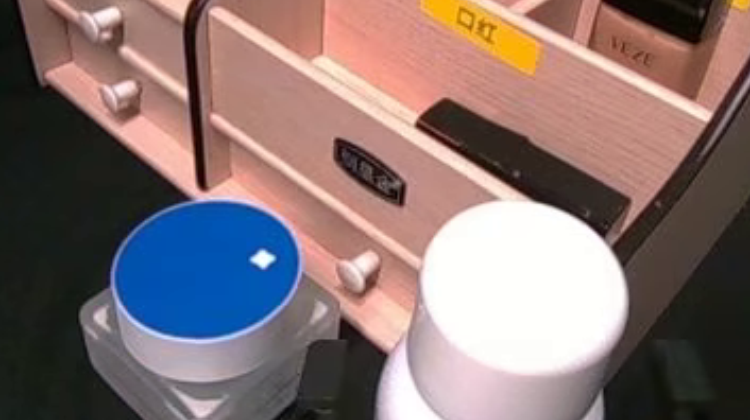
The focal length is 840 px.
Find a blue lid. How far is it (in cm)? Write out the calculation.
Position in the image: (205, 270)
Endpoints: (113, 269), (300, 269)
Size in pixels = 300 - 113 = 187 px
Actual size ≈ 5.3 cm
Depth = focal length * actual size / size in pixels = 840 * 5.3 / 187 = 23.8 cm
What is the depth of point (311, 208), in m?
0.303
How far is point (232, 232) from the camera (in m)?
0.254
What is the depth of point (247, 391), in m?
0.239
